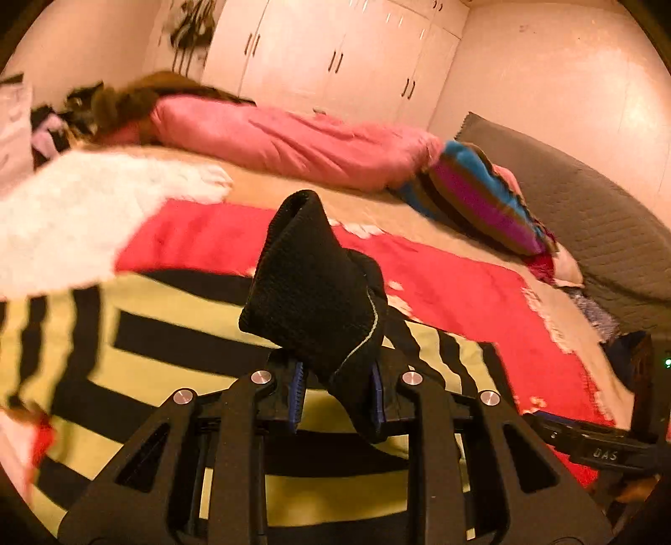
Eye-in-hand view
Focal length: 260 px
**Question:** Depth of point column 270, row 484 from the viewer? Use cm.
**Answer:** About 13.0 cm.

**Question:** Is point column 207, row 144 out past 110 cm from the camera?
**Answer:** No.

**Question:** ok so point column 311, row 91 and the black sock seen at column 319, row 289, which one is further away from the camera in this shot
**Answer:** Point column 311, row 91.

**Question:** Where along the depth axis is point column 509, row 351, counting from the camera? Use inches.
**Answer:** About 13.2 in.

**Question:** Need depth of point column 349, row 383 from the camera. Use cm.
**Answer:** About 8.2 cm.

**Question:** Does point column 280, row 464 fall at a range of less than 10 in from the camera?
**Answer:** Yes.

